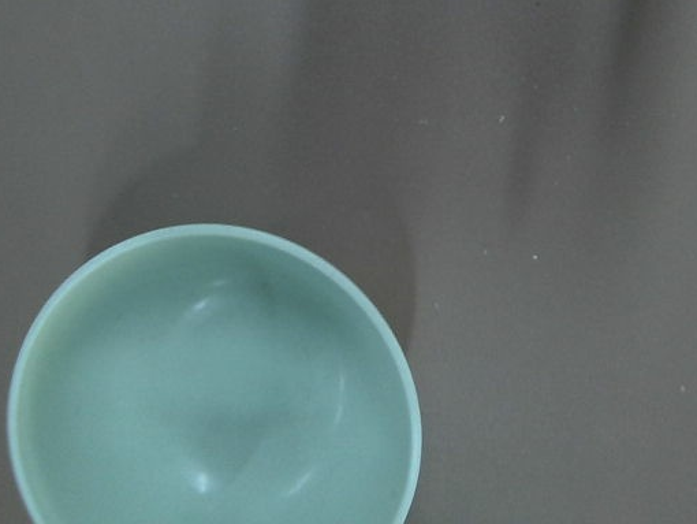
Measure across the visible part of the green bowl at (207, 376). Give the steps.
True size: about 12.8 cm
Opposite edges: (14, 374), (409, 374)
Apparent size = 409 - 14 = 395 px
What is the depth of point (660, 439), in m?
0.247
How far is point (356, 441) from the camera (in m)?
0.237
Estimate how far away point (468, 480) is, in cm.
25.5
